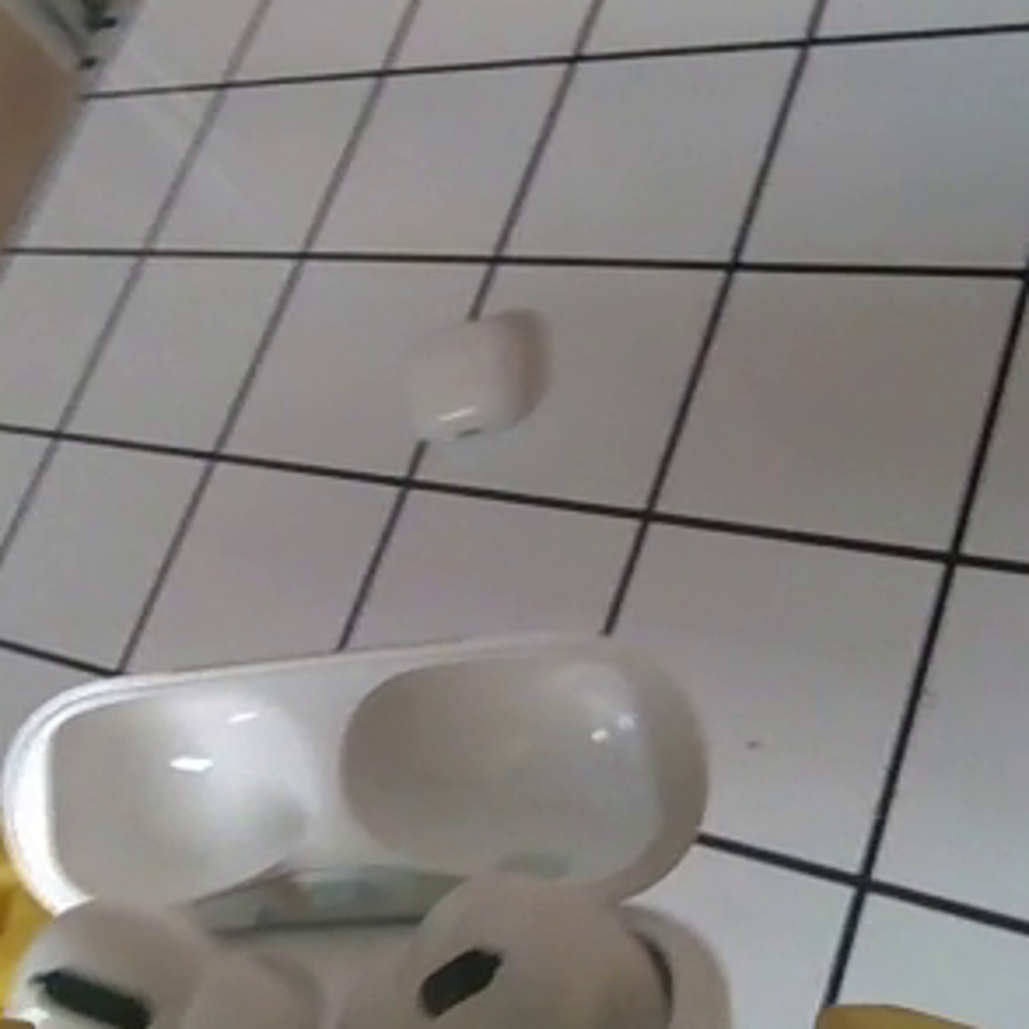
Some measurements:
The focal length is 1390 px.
(1) the tile at (x=841, y=393) how wide
(in centimetres) Leave out the unit.
Solution: 9.1
(2) Compare the tile at (x=841, y=393) with the white earbud at (x=159, y=1016): which one is closer to the camera?
Solution: white earbud
